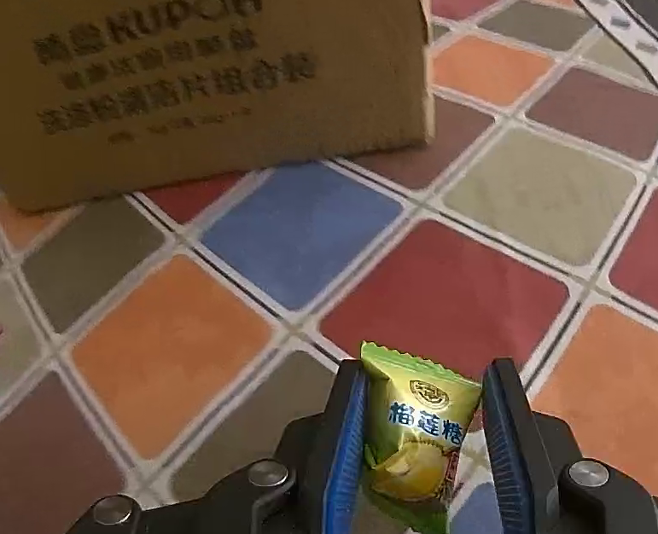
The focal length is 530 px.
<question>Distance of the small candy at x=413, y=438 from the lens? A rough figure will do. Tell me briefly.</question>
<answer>The camera is 104 millimetres from the small candy at x=413, y=438.</answer>
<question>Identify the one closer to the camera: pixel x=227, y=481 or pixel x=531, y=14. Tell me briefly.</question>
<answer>Pixel x=227, y=481, it seems.</answer>
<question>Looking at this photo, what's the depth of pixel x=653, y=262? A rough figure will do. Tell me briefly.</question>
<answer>Estimated at 172 millimetres.</answer>
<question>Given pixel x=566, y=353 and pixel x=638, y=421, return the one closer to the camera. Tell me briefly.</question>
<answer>It's pixel x=638, y=421.</answer>
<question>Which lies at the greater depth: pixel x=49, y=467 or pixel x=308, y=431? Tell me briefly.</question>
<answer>That's pixel x=49, y=467.</answer>
